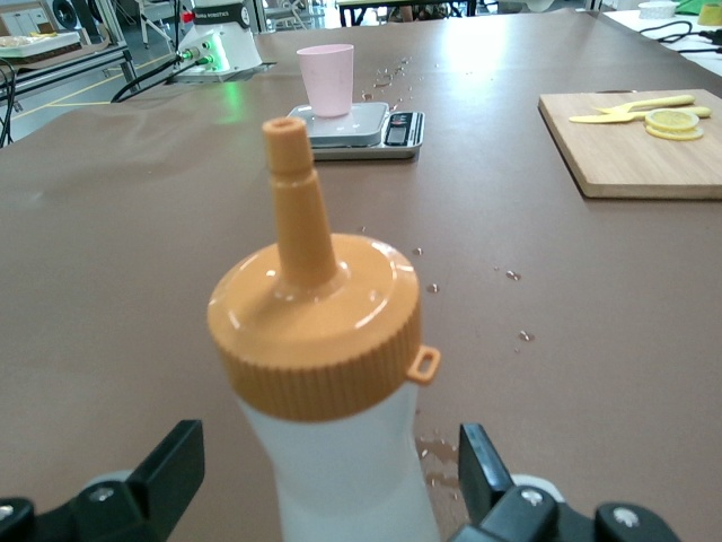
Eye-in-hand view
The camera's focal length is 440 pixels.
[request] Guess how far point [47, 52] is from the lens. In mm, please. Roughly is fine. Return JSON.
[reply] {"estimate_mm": 1541}
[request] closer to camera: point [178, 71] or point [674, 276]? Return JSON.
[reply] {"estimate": "point [674, 276]"}
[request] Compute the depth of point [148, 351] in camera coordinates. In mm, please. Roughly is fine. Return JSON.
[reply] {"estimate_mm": 318}
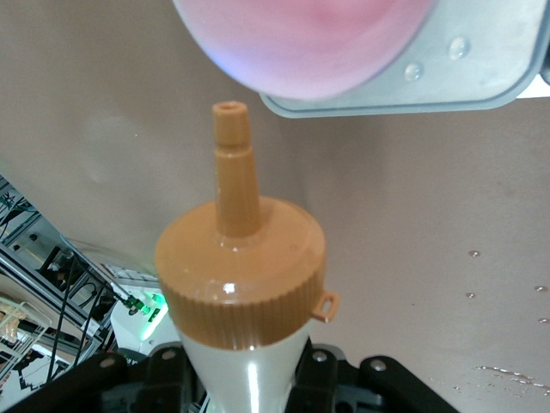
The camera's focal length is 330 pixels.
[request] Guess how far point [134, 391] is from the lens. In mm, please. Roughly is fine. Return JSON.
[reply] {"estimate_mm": 101}
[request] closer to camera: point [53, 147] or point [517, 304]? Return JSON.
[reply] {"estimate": "point [517, 304]"}
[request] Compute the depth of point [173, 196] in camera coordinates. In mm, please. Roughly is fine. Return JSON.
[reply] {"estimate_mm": 397}
